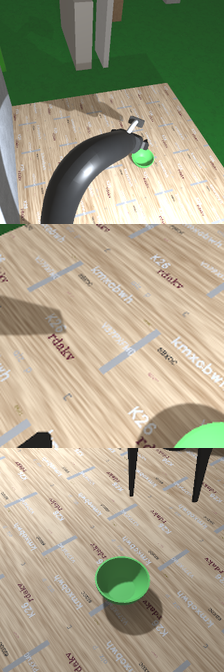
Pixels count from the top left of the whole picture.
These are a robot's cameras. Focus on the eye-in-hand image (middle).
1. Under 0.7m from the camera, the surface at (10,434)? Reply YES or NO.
YES
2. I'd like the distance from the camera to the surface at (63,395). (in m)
0.402m
